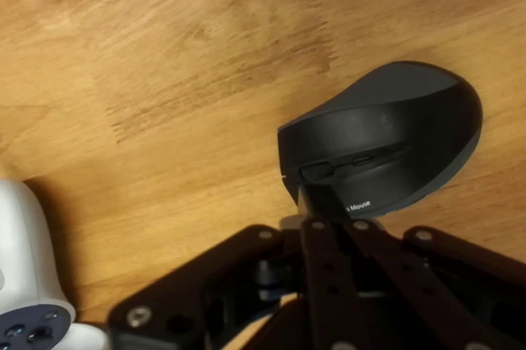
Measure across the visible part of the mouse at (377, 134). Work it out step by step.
True size ≈ 6.4 cm
Edge pixels: (348, 87), (418, 200)
Size in pixels = √((418 − 348)² + (200 − 87)²) = 133 px
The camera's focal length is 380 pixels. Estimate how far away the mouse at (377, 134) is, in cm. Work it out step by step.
Distance from the camera = focal length × true size / size in pixels = 380 × 6.4 / 133 = 18.3 cm
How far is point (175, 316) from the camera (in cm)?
8.7
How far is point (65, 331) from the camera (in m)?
0.245
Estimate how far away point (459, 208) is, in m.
0.206
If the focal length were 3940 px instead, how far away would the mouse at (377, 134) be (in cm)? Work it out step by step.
Distance from the camera = focal length × true size / size in pixels = 3940 × 6.4 / 133 = 189.6 cm
